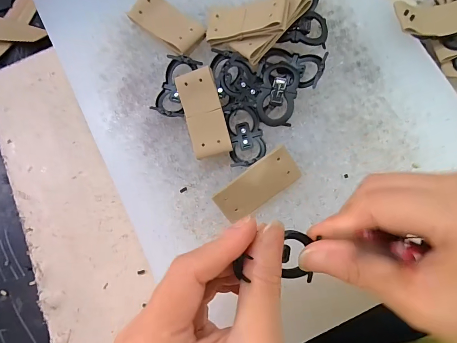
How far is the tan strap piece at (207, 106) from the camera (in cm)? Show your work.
Opposite edges: (191, 71), (214, 155)
True size: about 6.3 cm
Size in the image = sqrt((214 - 191)^2 + (155 - 71)^2) = 87 px
Focal length: about 300 px
Distance from the camera = focal length * true size / size in the image = 300 * 6.3 / 87 = 21.7 cm
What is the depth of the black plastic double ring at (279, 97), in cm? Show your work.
Opposite edges: (283, 61), (271, 126)
True size: about 4.9 cm
Size in the image = sqrt((283 - 271)^2 + (126 - 61)^2) = 66 px
Distance from the camera = focal length * true size / size in the image = 300 * 4.9 / 66 = 22.3 cm
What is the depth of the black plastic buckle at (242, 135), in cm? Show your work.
Opposite edges: (240, 103), (249, 166)
True size: about 4.7 cm
Size in the image = sqrt((249 - 240)^2 + (166 - 103)^2) = 64 px
Distance from the camera = focal length * true size / size in the image = 300 * 4.7 / 64 = 22.0 cm
